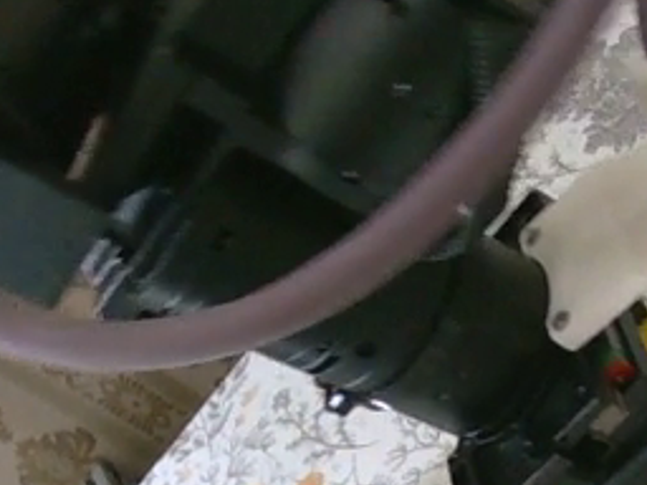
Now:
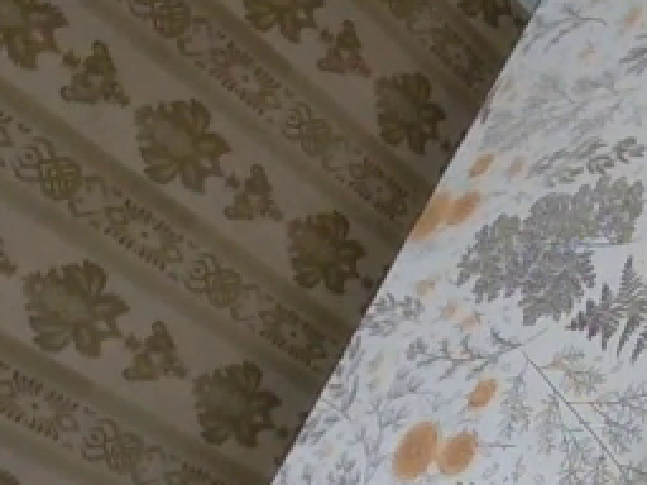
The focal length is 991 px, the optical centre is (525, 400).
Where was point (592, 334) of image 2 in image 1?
hidden
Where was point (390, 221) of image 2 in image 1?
hidden
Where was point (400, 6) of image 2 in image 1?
out of view
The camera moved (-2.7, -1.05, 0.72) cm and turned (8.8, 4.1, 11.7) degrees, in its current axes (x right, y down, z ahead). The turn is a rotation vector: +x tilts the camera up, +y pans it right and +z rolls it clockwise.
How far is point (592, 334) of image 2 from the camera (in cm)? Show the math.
Match in image 1: hidden, so can't triangulate
Estimated depth: about 53.9 cm
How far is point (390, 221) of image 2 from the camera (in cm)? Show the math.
Match in image 1: hidden, so can't triangulate
Estimated depth: about 82.7 cm
